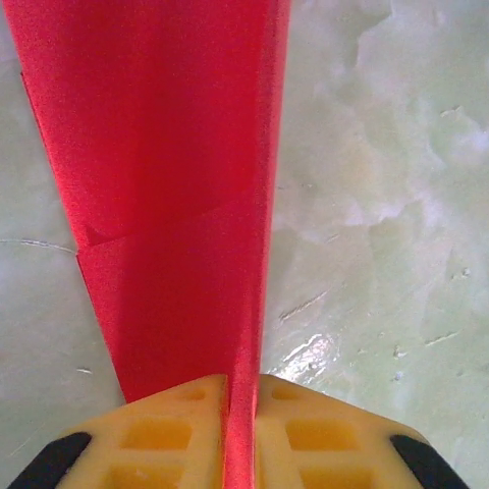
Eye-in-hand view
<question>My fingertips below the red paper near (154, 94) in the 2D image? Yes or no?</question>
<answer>yes</answer>
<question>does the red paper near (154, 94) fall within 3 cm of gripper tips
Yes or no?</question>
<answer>no</answer>
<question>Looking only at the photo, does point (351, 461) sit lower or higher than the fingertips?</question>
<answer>lower</answer>
